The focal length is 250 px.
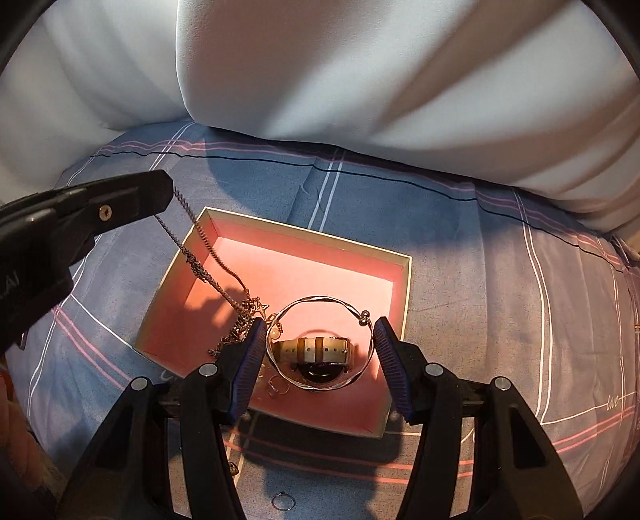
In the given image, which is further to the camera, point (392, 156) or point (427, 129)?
point (392, 156)

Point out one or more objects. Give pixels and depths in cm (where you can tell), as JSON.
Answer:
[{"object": "small loose ring", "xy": [283, 501]}, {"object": "twisted silver bangle", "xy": [320, 344]}, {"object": "striped blue-grey bedsheet", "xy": [460, 248], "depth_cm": 25.6}]

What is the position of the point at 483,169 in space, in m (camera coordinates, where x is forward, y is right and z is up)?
(0.253, 0.215, 0.116)

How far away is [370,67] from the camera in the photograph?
0.15m

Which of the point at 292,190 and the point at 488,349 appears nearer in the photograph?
the point at 488,349

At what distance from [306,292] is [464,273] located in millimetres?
175

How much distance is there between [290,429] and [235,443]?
0.05 metres

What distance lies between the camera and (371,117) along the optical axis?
200 mm

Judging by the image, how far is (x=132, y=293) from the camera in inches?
8.63

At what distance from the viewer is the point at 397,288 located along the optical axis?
8.69 inches

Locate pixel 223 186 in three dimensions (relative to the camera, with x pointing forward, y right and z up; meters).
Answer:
(0.302, -0.127, 0.096)

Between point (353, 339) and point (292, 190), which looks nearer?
point (353, 339)

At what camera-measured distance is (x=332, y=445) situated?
0.16m

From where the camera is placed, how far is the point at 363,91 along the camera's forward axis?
17.1 centimetres

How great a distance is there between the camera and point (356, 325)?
0.722ft

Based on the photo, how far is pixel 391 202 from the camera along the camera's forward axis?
29.0cm

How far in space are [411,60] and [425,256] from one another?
0.20 metres

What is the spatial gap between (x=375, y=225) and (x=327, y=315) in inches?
4.65
